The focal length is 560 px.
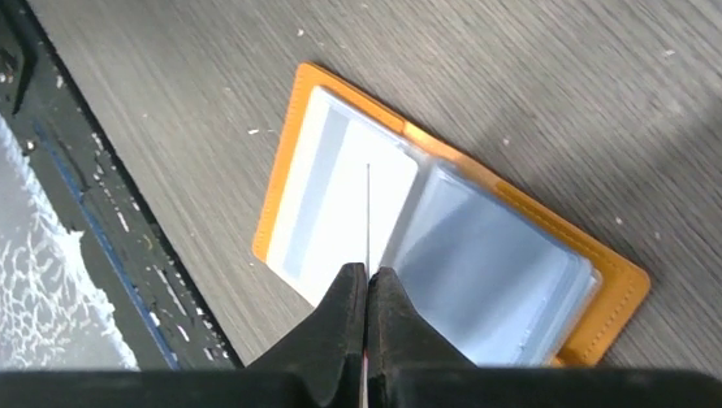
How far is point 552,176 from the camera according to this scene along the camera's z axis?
18.3 centimetres

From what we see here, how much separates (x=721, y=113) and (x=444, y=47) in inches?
3.54

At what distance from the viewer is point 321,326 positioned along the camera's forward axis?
0.10 meters

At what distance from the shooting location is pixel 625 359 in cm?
18.0

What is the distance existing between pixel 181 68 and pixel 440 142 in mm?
167

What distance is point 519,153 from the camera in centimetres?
18.9

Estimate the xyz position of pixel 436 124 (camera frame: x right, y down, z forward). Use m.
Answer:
(0.028, -0.029, 0.207)

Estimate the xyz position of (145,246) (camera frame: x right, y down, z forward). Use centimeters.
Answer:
(-14.1, 2.8, 37.2)

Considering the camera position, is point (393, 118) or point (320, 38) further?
point (320, 38)

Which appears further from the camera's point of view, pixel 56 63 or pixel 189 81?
pixel 56 63

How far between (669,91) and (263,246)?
191mm

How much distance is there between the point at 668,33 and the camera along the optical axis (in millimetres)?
152

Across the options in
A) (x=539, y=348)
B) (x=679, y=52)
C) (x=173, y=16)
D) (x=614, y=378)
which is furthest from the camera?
(x=173, y=16)

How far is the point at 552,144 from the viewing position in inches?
7.10

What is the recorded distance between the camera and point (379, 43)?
0.22 metres

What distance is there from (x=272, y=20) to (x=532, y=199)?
0.461 ft

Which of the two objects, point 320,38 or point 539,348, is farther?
point 320,38

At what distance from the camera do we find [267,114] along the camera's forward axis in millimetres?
267

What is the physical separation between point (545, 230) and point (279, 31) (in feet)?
0.48

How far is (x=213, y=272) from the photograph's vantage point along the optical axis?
327 mm

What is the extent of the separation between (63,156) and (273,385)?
444 millimetres

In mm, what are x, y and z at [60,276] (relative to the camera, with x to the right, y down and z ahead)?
(-248, 60, 470)

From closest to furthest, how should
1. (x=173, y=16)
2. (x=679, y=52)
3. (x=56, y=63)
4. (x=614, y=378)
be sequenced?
(x=614, y=378), (x=679, y=52), (x=173, y=16), (x=56, y=63)
